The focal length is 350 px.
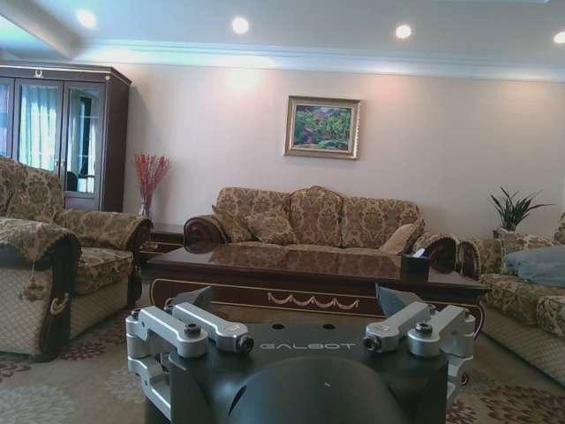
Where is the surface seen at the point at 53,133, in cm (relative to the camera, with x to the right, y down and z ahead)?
(-232.7, -83.4, 354.7)

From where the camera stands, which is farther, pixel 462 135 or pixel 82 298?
pixel 462 135

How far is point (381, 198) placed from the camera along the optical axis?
3.72 meters

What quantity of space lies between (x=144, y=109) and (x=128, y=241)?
2.10 metres

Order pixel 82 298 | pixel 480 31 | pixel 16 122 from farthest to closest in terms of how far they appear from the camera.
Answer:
1. pixel 16 122
2. pixel 480 31
3. pixel 82 298

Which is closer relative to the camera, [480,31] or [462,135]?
[480,31]

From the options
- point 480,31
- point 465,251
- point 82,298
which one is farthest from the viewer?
point 480,31

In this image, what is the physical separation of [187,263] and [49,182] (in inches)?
55.76

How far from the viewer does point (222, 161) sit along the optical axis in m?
3.82

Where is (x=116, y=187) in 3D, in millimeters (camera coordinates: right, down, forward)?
(-1756, -289, 3727)

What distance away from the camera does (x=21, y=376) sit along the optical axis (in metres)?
1.50

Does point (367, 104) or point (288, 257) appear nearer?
point (288, 257)

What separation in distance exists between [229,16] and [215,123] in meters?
1.06

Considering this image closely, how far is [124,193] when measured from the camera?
3.90 m

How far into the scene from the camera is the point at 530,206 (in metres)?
3.61

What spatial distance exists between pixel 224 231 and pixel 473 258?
1977 mm

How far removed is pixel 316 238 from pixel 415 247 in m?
0.95

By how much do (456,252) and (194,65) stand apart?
3.22 m

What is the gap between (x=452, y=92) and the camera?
3646 mm

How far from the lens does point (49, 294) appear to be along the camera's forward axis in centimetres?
162.4

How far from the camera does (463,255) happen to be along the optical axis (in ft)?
8.77

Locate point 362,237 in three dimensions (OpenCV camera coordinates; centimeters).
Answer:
(81.8, 22.2, 338.3)

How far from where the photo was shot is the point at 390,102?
12.095 ft
